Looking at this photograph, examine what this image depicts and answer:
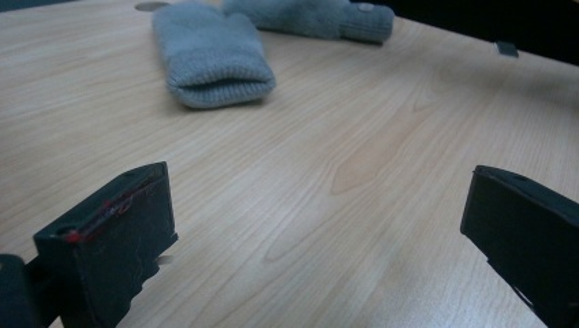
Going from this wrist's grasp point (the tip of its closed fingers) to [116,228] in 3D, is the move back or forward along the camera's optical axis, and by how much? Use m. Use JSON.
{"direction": "back", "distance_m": 0.050}

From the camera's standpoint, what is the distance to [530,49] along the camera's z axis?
0.404m

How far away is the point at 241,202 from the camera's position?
0.170 m

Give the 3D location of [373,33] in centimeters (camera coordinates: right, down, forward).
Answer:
(9.9, -15.5, 35.0)

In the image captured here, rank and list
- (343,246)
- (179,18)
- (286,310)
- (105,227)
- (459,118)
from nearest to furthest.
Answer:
1. (105,227)
2. (286,310)
3. (343,246)
4. (459,118)
5. (179,18)

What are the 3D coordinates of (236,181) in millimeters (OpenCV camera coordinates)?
(-32, 10, 182)

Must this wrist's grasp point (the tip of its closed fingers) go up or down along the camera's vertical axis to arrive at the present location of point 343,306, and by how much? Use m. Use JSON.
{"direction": "down", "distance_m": 0.055}

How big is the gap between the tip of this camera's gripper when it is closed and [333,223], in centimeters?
5.8

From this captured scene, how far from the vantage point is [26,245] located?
142 millimetres

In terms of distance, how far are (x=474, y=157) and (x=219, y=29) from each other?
0.250 metres

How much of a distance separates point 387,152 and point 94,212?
0.188 metres

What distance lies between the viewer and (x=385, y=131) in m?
0.231

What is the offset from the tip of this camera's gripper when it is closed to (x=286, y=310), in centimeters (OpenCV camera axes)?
(-1.1, 5.6, 1.4)

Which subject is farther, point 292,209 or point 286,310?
point 292,209

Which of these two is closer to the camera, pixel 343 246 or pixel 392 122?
pixel 343 246

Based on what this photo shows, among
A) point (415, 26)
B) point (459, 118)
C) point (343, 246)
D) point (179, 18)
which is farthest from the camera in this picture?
point (415, 26)

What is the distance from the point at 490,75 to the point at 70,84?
0.416m

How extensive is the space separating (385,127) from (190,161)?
0.150 m

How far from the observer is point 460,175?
0.199 meters

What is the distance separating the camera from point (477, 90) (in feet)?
0.964

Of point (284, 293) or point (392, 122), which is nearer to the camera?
point (284, 293)

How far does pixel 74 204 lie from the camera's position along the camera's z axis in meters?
0.162

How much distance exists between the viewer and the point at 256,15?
36.1 centimetres

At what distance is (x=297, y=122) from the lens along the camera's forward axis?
23.3 cm

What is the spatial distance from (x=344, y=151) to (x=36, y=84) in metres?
0.264

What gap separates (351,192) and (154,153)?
0.130 meters

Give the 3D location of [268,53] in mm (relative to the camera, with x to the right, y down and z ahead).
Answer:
(-23, -121, 325)
